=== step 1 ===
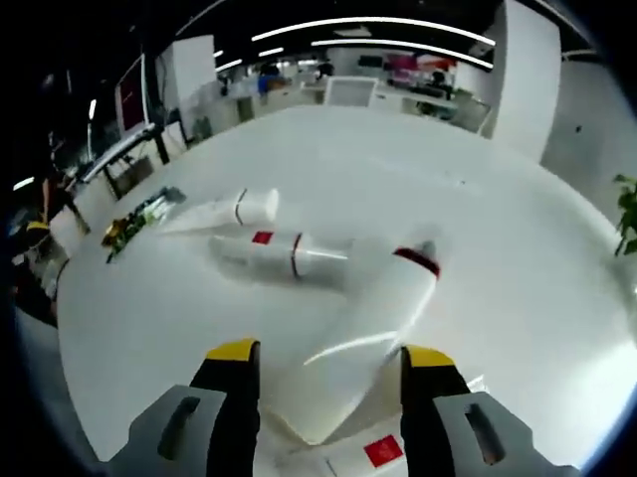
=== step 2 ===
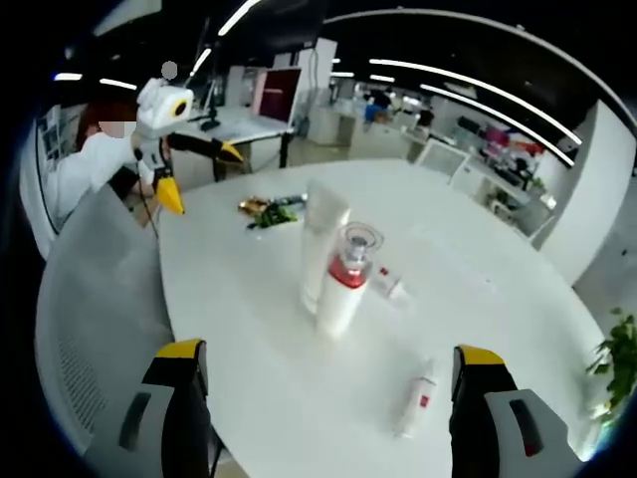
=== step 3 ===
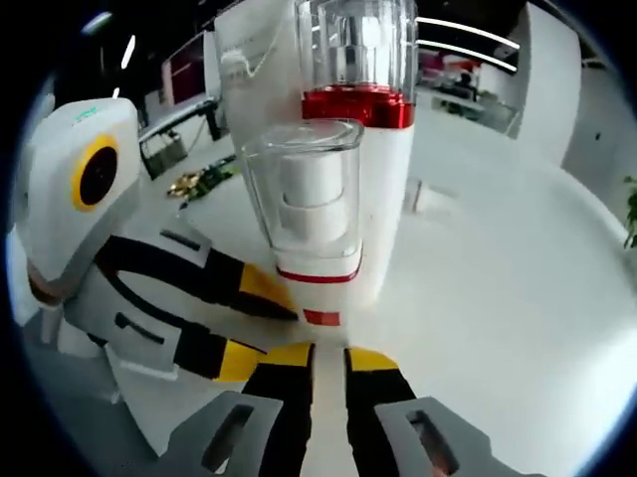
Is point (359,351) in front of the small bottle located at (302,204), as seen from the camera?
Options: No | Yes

No

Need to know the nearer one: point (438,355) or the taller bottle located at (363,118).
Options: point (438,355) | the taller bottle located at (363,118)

the taller bottle located at (363,118)

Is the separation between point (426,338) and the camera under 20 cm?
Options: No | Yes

Yes

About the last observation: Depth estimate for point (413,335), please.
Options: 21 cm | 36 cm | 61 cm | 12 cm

12 cm

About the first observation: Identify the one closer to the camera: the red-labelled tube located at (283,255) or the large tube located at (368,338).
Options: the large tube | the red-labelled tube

the large tube

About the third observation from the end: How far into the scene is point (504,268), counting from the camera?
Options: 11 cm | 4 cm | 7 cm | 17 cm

17 cm

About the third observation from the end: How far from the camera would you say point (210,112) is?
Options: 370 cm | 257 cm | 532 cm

257 cm

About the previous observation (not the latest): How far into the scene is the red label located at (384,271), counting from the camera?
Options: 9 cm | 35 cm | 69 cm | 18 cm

35 cm

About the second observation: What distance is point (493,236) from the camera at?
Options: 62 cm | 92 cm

62 cm

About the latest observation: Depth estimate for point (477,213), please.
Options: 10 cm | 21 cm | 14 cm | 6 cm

21 cm

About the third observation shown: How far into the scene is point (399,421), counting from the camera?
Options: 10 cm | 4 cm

4 cm

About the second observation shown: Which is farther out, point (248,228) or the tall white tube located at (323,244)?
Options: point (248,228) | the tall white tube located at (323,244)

point (248,228)

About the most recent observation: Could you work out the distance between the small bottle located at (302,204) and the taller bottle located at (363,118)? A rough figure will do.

3 cm

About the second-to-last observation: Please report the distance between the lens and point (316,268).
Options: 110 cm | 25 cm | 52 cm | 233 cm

25 cm

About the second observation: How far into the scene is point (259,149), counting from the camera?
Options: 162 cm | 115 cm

162 cm

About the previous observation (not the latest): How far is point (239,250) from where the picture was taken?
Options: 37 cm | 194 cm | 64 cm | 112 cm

37 cm

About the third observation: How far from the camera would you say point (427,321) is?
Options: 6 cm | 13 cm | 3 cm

13 cm

